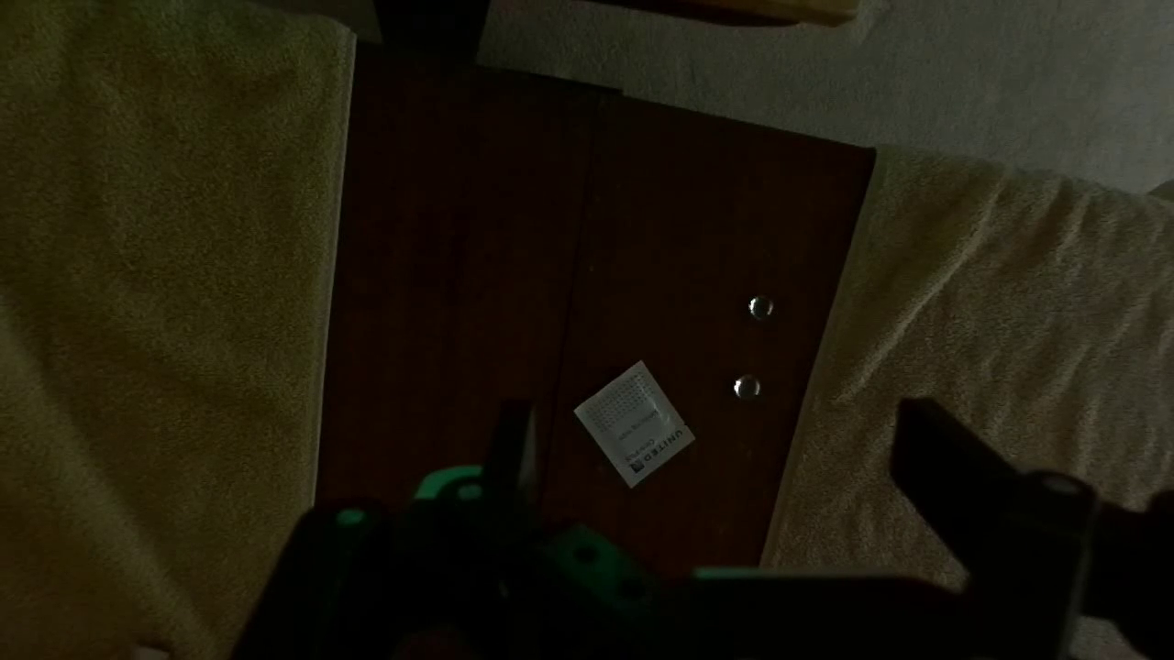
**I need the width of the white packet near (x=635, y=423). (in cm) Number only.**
6.5

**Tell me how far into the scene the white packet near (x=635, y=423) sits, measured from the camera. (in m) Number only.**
0.514

